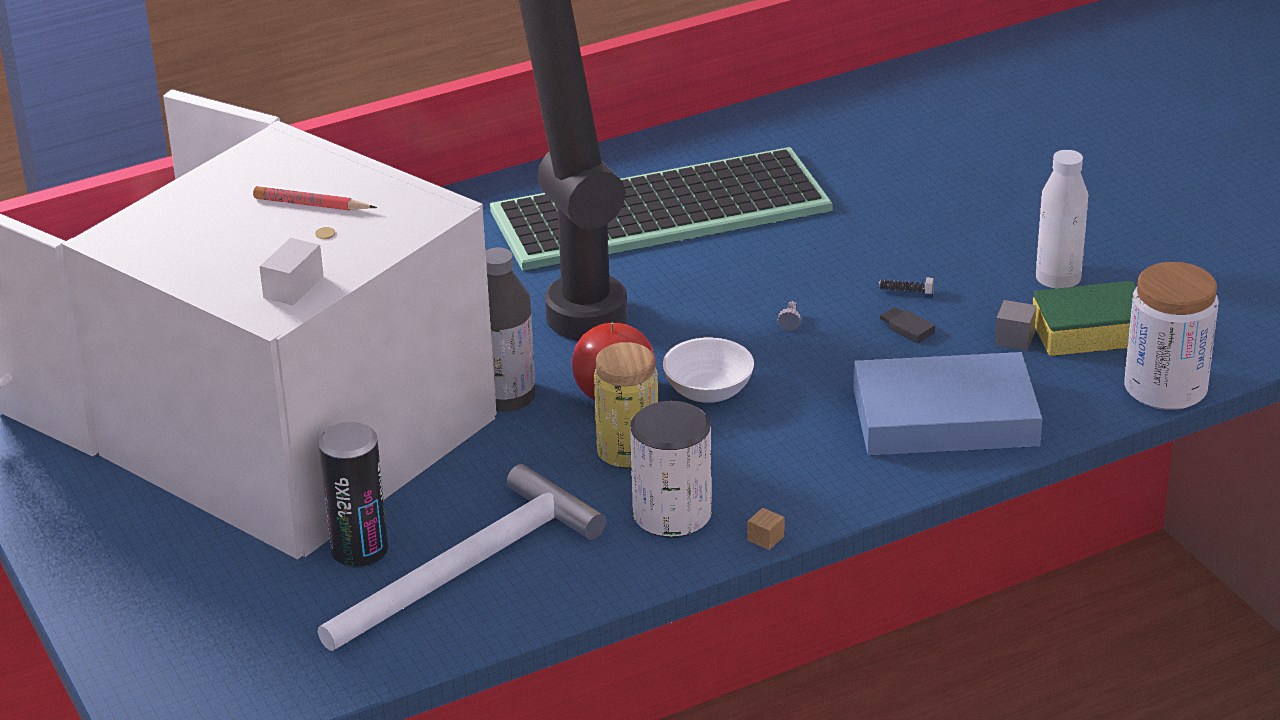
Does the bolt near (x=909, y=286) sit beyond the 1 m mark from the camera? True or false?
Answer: True
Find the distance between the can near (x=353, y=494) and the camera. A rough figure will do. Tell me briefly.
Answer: About 2.4 m from the camera.
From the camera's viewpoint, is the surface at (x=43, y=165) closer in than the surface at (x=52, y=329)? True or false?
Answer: False
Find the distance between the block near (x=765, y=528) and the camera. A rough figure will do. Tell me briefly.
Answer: The camera is 2.4 m from the block near (x=765, y=528).
